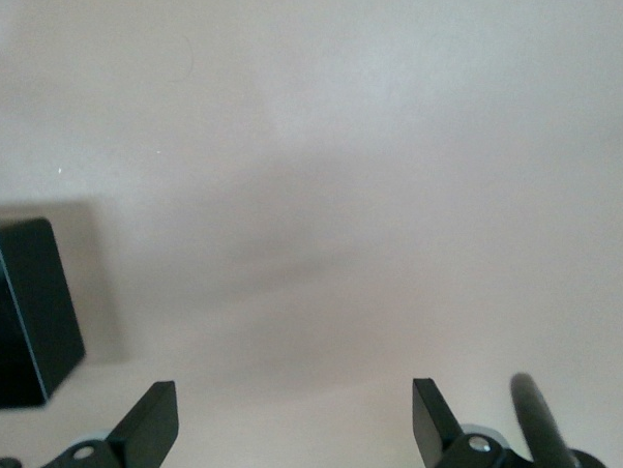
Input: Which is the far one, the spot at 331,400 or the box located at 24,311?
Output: The spot at 331,400
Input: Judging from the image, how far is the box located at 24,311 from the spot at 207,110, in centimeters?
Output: About 33.2 centimeters
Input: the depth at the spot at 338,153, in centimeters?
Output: About 51.5 centimeters
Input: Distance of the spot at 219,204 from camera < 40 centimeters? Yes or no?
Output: No
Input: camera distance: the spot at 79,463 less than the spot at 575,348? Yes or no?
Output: Yes
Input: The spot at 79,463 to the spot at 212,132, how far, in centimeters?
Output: About 46.4 centimeters
